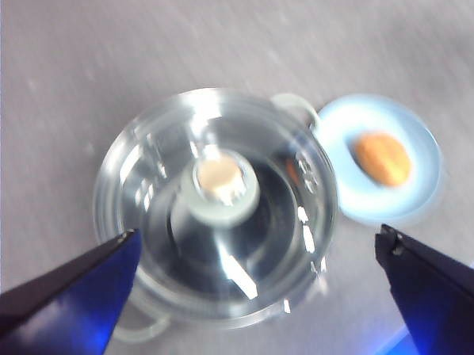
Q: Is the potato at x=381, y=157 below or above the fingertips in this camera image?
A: above
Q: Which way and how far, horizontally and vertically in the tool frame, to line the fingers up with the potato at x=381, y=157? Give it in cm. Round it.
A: right by 17cm, down by 9cm
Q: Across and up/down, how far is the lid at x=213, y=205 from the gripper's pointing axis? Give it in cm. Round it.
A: left by 4cm, down by 7cm
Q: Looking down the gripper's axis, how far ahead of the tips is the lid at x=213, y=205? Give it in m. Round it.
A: approximately 0.17m
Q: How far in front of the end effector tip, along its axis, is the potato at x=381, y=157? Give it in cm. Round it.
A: approximately 36cm
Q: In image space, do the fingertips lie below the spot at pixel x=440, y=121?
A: yes
